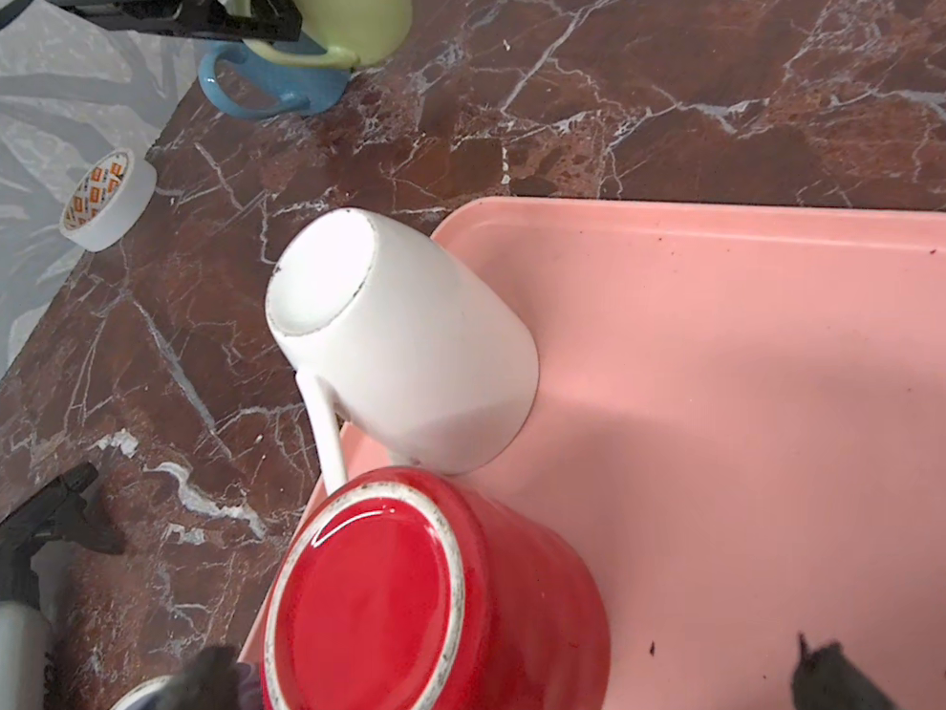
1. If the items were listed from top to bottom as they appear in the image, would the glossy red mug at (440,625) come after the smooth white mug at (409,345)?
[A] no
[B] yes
B
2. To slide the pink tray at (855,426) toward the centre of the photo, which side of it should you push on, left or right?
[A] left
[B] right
B
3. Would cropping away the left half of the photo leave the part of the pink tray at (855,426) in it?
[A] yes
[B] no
A
